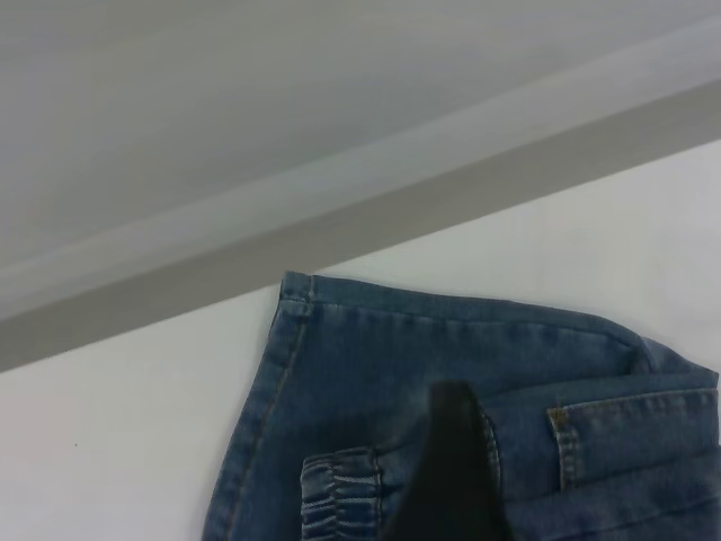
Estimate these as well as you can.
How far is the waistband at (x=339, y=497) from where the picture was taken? 40.0 centimeters
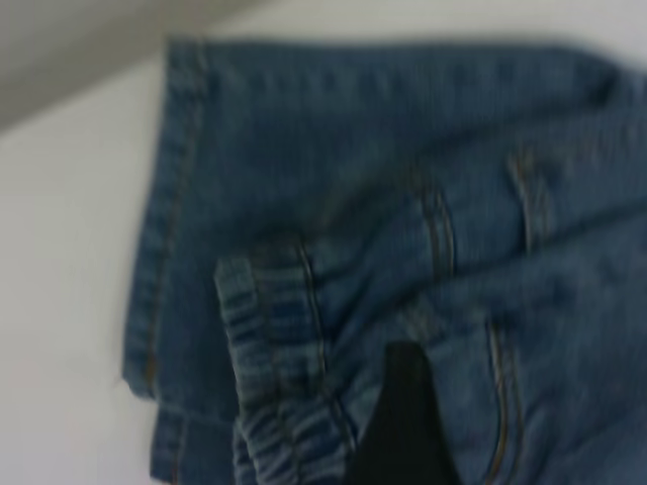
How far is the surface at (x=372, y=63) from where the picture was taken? 31.9 centimeters
